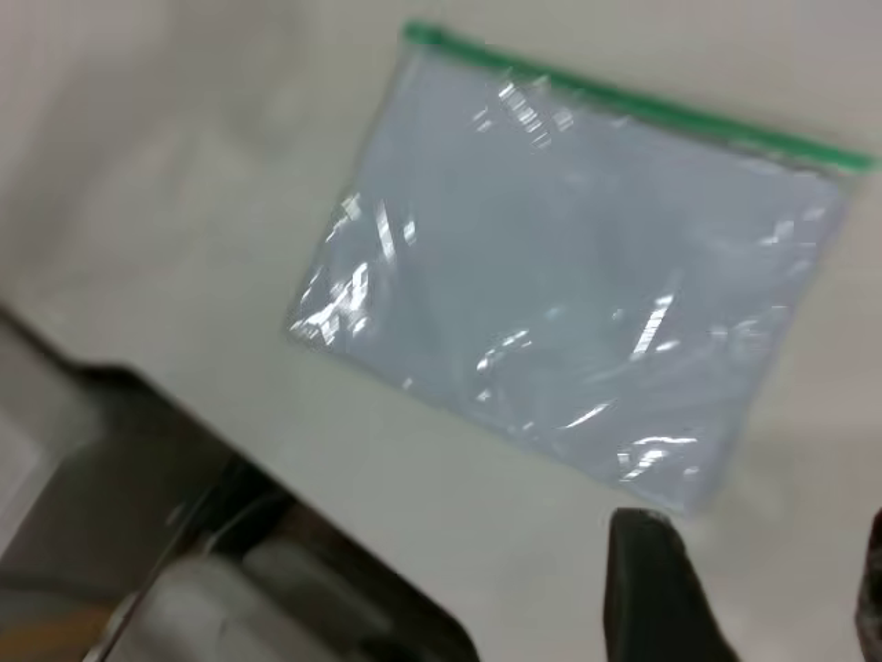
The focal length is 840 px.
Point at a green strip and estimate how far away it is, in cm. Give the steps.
Position in the image: (659, 111)
Edges: (402, 31), (867, 170)
Apparent size = sqrt((867 - 402)^2 + (170 - 31)^2) = 485 px
Actual size ≈ 32.2 cm
Depth = focal length * actual size / apparent size = 840 * 32.2 / 485 = 55.8 cm
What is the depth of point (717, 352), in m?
0.515
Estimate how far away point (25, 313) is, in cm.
68.7
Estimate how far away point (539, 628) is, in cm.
53.5
